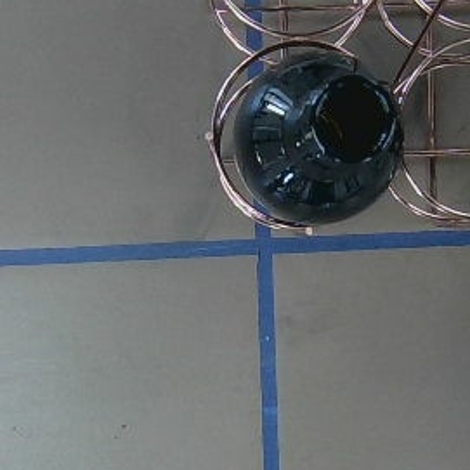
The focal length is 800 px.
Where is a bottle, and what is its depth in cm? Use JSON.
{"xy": [316, 124], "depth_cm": 23.7}
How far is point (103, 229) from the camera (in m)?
0.493
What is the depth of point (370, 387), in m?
0.505
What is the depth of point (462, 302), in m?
0.499
